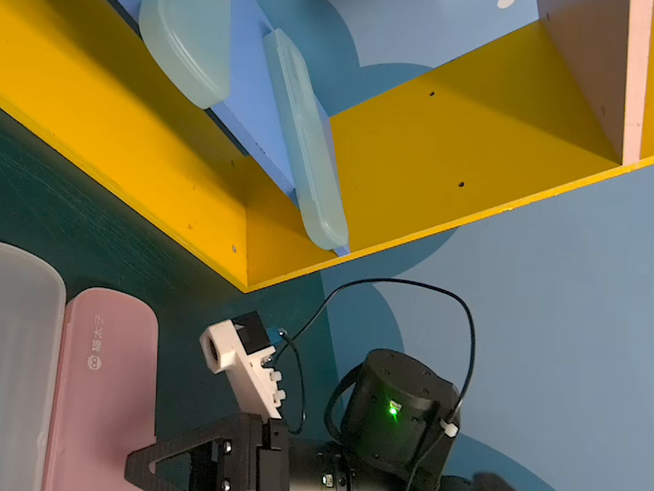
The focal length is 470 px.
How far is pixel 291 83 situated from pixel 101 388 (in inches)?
11.68

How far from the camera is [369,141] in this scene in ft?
1.932

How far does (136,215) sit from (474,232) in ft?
2.000

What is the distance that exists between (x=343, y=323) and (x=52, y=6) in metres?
0.659

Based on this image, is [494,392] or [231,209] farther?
[494,392]

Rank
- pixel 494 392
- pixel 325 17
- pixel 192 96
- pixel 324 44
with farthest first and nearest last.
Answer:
pixel 494 392, pixel 324 44, pixel 325 17, pixel 192 96

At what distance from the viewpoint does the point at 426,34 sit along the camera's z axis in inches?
30.19

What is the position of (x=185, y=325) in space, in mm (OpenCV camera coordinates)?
(-142, 75, 453)

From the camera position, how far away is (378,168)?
568 mm

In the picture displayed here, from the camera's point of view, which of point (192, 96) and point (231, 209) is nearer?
point (192, 96)

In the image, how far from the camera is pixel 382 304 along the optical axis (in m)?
0.879

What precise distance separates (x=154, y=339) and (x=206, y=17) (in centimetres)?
24.2

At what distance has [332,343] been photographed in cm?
87.0

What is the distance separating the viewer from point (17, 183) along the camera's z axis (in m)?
0.307

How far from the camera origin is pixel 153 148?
45.8 centimetres

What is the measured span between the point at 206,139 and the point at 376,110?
0.705 feet

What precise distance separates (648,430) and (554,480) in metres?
0.131

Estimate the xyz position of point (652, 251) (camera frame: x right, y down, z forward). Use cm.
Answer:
(44.3, 0.3, 77.1)

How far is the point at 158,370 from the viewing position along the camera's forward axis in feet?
1.318

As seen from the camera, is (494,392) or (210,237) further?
(494,392)

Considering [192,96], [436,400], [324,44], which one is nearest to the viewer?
[192,96]

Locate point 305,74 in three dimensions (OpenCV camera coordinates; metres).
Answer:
(-0.026, -0.168, 0.495)

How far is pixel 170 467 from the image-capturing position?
309 mm
